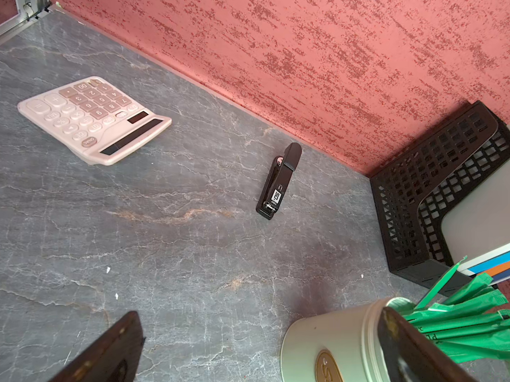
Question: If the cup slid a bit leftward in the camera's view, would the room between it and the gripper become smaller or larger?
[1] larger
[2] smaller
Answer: [2]

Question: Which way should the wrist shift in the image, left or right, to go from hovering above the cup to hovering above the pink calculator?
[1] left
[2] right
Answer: [1]

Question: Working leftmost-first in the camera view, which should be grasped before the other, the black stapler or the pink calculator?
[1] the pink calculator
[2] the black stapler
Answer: [1]

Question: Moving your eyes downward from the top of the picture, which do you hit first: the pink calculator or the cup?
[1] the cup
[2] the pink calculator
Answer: [2]

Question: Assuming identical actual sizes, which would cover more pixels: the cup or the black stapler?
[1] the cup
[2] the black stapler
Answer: [1]

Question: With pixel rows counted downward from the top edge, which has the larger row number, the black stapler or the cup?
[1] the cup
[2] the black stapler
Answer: [1]

